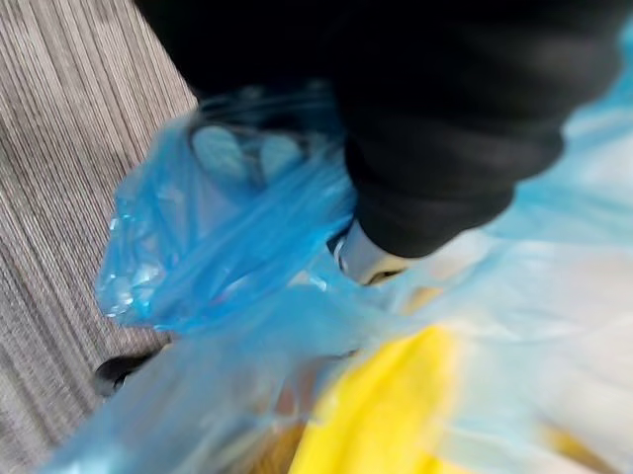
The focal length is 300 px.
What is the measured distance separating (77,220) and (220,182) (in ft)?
1.514

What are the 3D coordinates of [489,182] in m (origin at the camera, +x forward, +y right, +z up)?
(0.066, 0.036, 0.014)

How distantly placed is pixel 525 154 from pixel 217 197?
0.336 ft

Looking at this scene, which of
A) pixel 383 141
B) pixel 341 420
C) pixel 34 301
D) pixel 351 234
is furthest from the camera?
pixel 34 301

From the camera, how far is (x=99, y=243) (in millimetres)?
460

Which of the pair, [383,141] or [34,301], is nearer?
[383,141]

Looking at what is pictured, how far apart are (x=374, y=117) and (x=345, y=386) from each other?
12.8 centimetres

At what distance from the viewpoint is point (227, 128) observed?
0.107 m

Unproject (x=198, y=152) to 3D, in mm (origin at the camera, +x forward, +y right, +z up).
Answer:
(115, -49, 35)

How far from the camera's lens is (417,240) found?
0.086 metres

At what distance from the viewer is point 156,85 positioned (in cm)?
48.3

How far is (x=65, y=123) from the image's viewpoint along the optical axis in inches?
16.87

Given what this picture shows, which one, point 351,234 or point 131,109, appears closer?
point 351,234

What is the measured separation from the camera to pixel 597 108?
0.571 feet

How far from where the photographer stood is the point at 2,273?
40.5 centimetres

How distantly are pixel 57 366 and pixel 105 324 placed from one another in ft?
0.267

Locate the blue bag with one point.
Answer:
[219, 257]

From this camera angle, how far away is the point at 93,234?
45.6cm
